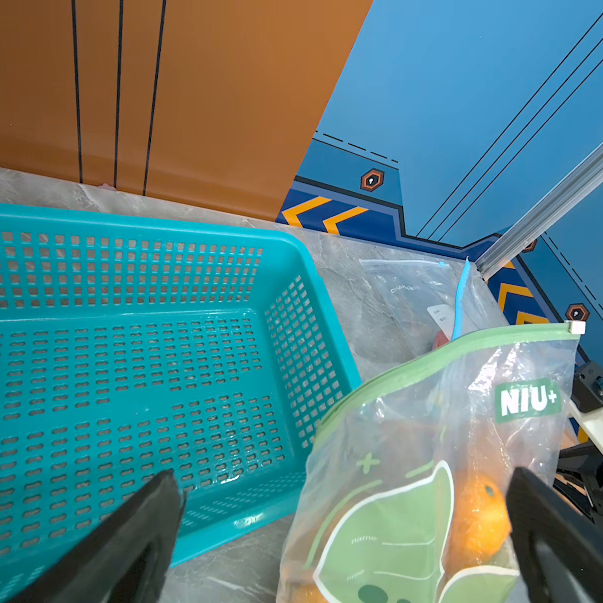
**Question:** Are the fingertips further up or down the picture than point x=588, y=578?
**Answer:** up

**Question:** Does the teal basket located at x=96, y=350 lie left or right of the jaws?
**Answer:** left

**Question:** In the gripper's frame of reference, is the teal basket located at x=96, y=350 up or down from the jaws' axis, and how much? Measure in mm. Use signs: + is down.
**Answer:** 106

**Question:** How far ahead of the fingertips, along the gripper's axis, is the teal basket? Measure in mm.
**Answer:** 210

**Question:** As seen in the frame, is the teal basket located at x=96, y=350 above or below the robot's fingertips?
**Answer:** above

